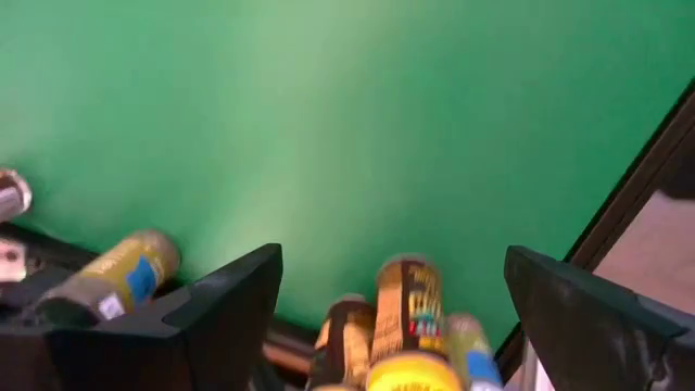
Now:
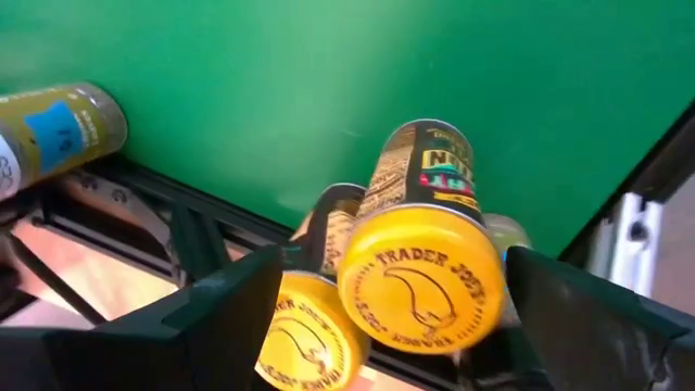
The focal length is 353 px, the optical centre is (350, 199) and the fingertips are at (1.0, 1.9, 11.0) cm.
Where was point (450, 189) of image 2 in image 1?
[428, 335]
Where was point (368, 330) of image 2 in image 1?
out of view
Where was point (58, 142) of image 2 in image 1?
[143, 289]
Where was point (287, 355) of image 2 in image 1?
out of view
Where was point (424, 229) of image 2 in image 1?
[416, 377]
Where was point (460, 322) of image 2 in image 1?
out of view
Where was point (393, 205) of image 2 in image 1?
[396, 353]
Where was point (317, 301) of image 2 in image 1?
out of view
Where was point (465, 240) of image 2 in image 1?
[442, 385]
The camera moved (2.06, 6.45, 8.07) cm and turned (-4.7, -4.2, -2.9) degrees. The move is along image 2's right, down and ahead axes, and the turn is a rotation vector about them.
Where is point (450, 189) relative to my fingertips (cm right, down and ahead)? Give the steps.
Match in image 1: (428, 335)
Lens distortion: small
With the camera's turn undone = (428, 335) rotated by (4.7, 4.2, 2.9) degrees = (447, 309)
Disparity in y = 309 - 189 = 120 px
Pixels from centre = 309 - 199 = 110 px
Depth = (focal length * move down - pixels from centre * move ahead) / disparity = (353 * 6.45 - 110 * 8.07) / 120 = (2276.85 - 887.7) / 120 = 1389.15 / 120 = 11.6 cm
Right of the camera = (x - centre x) * depth / focal length = (450 - 350) * 11.6 / 353 = 3.3 cm
Down from the camera = (y - centre y) * depth / focal length = (189 - 199) * 11.6 / 353 = -0.3 cm
From the fingertips = (right, down, depth) - fingertips = (3.3, -0.3, 11.6) - (1.0, 1.9, 11.0) = (2.3, -2.2, 0.6) cm
Between the fingers? no
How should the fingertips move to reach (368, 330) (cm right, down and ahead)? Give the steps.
Match in image 1: out of view, so can't triangulate
Depth by eye ≈ 10.5 cm
Right of the camera = (x - centre x) * depth / focal length = (368 - 350) * 10.5 / 353 = 0.5 cm
Down from the camera = (y - centre y) * depth / focal length = (330 - 199) * 10.5 / 353 = 3.9 cm
From the fingertips = (right, down, depth) - fingertips = (0.5, 3.9, 10.5) - (1.0, 1.9, 11.0) = (-0.5, 2.0, -0.5) cm
Between the fingers? maybe
